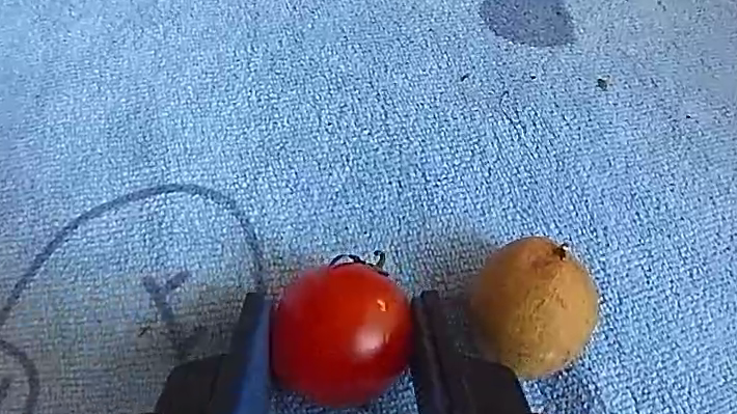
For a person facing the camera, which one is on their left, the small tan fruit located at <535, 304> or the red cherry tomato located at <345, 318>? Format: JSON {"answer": "the small tan fruit"}
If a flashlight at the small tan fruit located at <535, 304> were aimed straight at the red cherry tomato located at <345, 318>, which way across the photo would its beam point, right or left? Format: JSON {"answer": "left"}
